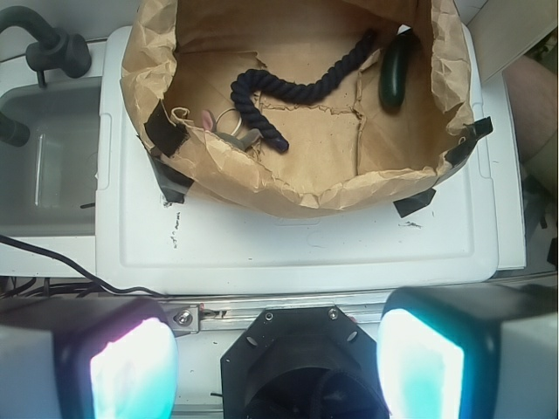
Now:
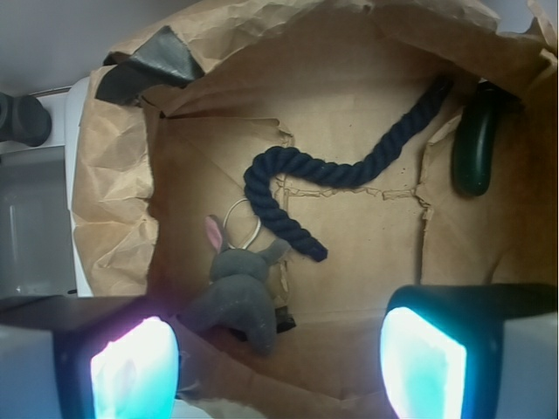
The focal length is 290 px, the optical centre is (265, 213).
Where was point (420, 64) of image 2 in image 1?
[354, 21]
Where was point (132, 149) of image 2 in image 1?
[167, 19]
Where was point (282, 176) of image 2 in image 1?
[258, 93]
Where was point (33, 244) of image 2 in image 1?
[56, 167]
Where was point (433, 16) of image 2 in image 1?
out of view
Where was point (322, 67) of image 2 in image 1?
[288, 22]
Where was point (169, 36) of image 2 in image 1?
out of view
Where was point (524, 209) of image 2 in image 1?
[432, 116]
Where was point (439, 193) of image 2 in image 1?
[371, 110]
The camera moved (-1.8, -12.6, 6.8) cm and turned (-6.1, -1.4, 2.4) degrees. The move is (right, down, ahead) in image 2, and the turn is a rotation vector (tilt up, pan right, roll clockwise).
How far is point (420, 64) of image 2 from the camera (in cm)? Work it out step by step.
Same point in image 1: (354, 21)
Lens distortion: too large to triangulate
Depth ≈ 19.1 cm
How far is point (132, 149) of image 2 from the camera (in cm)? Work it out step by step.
Same point in image 1: (167, 19)
Lens distortion: too large to triangulate
Depth ≈ 10.9 cm
